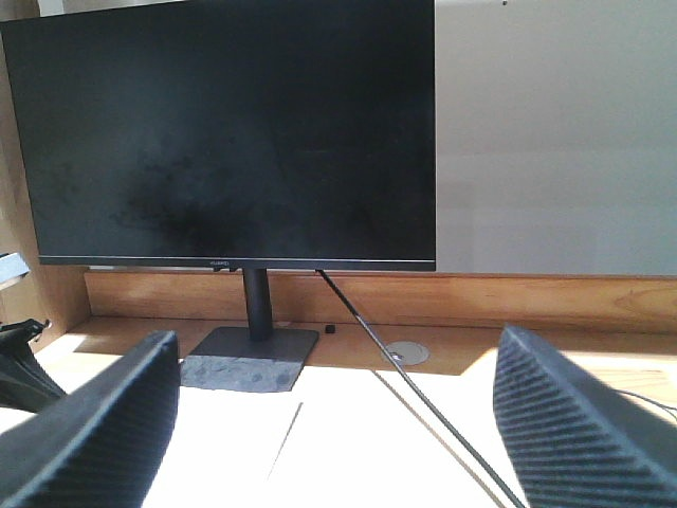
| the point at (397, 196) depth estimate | 0.600 metres. |
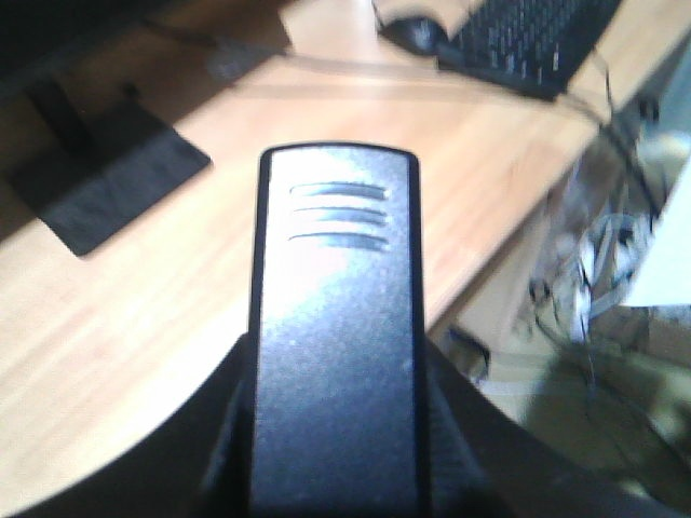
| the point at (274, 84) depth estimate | 0.677 metres. |
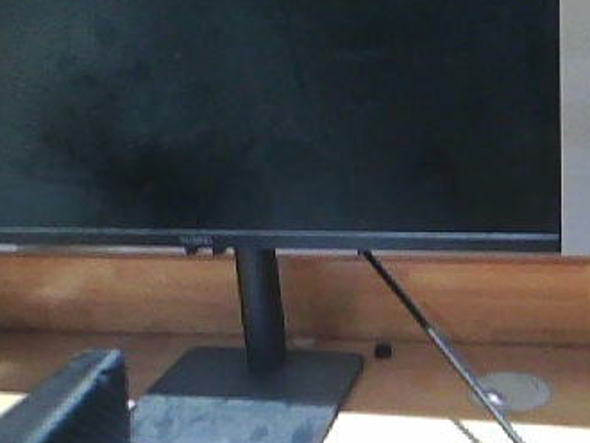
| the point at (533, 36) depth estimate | 0.564 metres. |
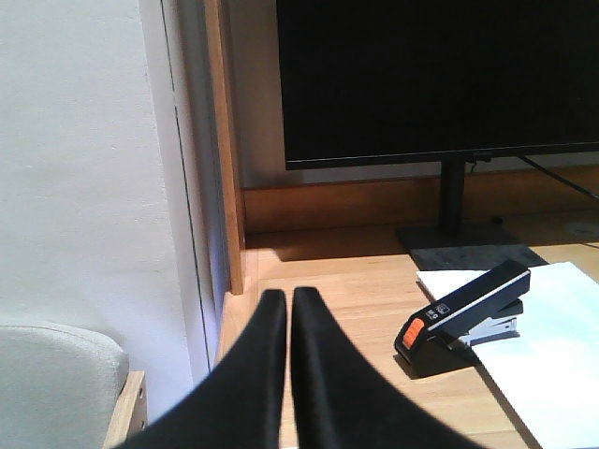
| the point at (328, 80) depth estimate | 0.600 metres. |
